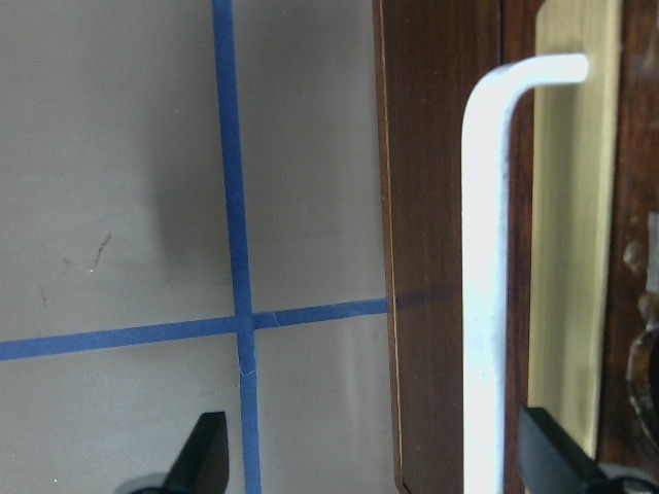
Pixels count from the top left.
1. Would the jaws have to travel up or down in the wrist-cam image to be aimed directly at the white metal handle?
up
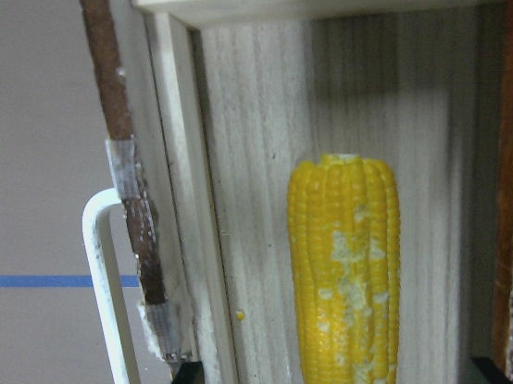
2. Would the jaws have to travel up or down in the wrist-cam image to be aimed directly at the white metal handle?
up
